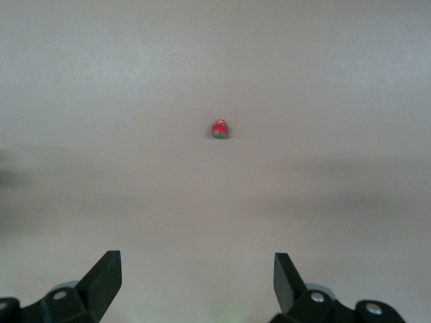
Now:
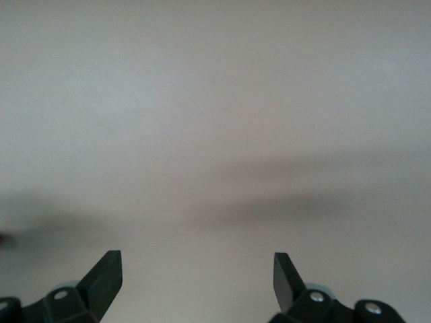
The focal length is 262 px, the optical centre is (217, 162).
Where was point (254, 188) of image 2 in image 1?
[147, 126]
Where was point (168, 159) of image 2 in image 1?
[79, 96]
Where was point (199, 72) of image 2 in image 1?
[102, 24]
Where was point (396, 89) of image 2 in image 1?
[265, 49]
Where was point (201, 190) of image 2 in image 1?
[104, 124]
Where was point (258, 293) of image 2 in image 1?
[150, 213]
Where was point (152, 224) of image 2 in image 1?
[67, 149]
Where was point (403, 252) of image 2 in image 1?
[268, 191]
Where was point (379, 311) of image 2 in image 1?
on the gripper
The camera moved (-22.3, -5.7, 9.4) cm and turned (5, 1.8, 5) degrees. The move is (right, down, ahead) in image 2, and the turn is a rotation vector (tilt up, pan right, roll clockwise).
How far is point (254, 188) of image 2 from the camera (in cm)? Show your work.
Same point in image 1: (147, 126)
Lens distortion: small
With the camera's turn undone = (147, 126) rotated by (-5, -1.8, -5) degrees = (137, 155)
Disparity in x = 137 - 254 = -117 px
Pixels from centre = 137 - 217 = -80 px
Depth = (focal length * move right - pixels from centre * move ahead) / disparity = (262 * (-22.3) - (-80) * 9.4) / (-117) = (-5842.6 - (-752)) / (-117) = -5090.6 / (-117) = 43.5 cm
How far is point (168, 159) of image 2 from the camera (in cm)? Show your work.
Same point in image 1: (79, 96)
Lens distortion: small
With the camera's turn undone = (79, 96) rotated by (-5, -1.8, -5) degrees = (66, 131)
Disparity in x = 66 - 168 = -102 px
Pixels from centre = 66 - 217 = -151 px
Depth = (focal length * move right - pixels from centre * move ahead) / disparity = (262 * (-22.3) - (-151) * 9.4) / (-102) = (-5842.6 - (-1419.4)) / (-102) = -4423.2 / (-102) = 43.4 cm
